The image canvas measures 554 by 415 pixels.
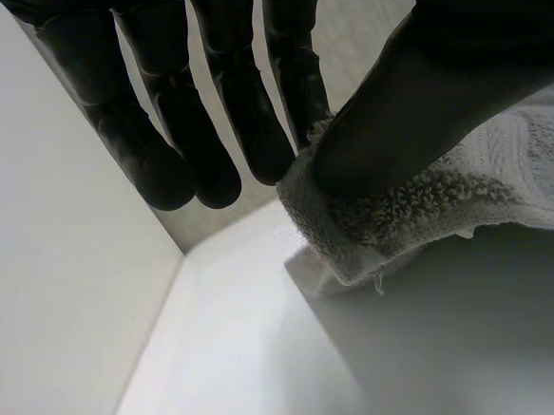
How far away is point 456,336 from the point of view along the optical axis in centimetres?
23.3

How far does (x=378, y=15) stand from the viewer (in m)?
0.649

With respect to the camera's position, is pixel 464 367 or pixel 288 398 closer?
pixel 464 367

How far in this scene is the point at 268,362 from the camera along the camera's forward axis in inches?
12.38

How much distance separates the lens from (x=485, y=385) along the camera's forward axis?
0.645ft

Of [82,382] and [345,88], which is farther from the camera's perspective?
[345,88]

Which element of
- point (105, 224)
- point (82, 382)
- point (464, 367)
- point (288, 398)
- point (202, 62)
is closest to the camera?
point (464, 367)

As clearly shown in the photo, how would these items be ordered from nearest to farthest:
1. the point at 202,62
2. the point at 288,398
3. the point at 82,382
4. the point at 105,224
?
the point at 288,398 → the point at 82,382 → the point at 105,224 → the point at 202,62

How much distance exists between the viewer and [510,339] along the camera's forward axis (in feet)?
0.694

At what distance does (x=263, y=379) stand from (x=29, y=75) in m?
0.575

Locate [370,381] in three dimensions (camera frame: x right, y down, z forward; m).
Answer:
(0.060, 0.112, 0.238)

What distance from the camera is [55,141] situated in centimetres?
54.1

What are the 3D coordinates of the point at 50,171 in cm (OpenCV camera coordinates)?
(-30.2, -4.8, 49.3)

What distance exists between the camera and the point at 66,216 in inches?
18.71

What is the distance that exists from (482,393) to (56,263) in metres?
0.421

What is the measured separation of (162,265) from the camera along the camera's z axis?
642 millimetres

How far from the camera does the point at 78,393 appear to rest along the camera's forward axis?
35.1 centimetres

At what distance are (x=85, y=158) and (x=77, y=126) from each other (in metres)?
0.072

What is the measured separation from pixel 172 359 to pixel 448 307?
307 millimetres

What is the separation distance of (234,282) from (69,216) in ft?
0.760

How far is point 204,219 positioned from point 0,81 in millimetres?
388

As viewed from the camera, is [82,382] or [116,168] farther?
[116,168]

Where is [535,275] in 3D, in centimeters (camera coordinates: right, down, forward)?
(16.9, 4.5, 24.2)
